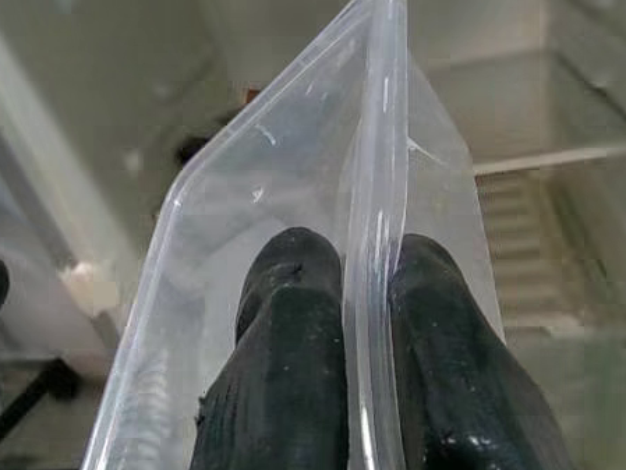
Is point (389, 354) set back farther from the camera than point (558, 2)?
nope

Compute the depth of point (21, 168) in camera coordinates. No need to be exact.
about 36 cm

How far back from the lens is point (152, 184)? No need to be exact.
about 48 cm

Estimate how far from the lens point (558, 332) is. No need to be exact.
about 49 cm

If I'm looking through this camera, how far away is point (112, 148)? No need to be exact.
about 44 cm

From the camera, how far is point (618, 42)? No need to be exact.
about 42 cm

